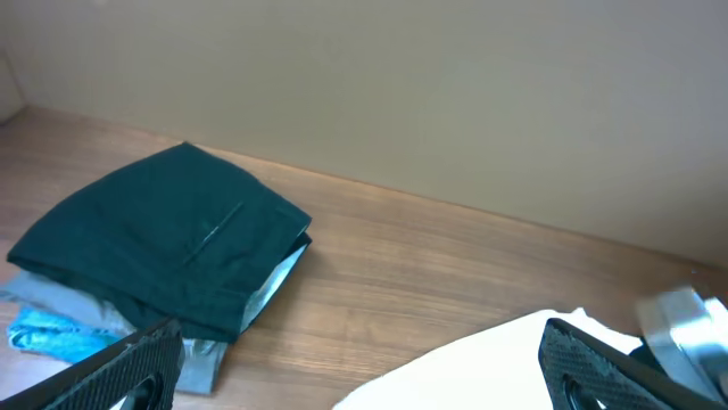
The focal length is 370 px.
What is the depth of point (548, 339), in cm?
9.2
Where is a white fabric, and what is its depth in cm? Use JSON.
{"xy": [479, 374], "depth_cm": 55.6}
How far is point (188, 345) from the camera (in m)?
0.401
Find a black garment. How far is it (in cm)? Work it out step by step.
Position in the image: (167, 239)
Opposite edges: (79, 191), (261, 285)
Size in pixels = √((261 - 79)² + (285 - 191)²) = 205 px
Real size ≈ 25.8 cm
Distance from the camera = focal length · real size / size in pixels = 370 · 25.8 / 205 = 46.6 cm
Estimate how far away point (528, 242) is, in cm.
77.4
